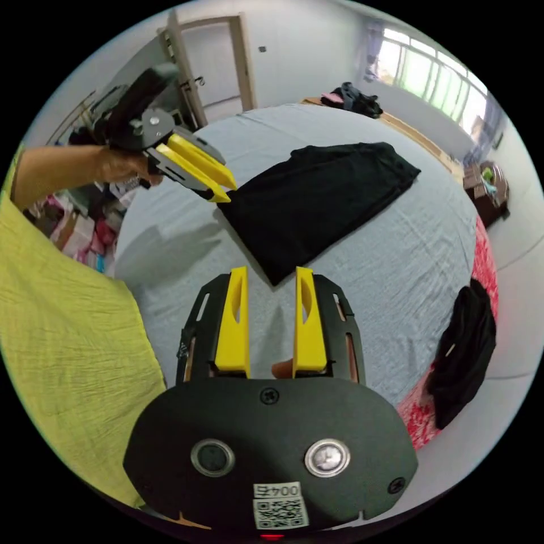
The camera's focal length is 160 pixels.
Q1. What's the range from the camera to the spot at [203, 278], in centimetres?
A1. 26.2 centimetres

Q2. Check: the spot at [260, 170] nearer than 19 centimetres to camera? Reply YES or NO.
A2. NO

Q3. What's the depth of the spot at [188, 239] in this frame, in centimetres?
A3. 29.1 centimetres

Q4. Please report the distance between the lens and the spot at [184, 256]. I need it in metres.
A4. 0.278 metres

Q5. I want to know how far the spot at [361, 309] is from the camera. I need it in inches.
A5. 9.2 inches

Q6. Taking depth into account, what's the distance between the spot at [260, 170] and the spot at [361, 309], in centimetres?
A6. 38.4 centimetres

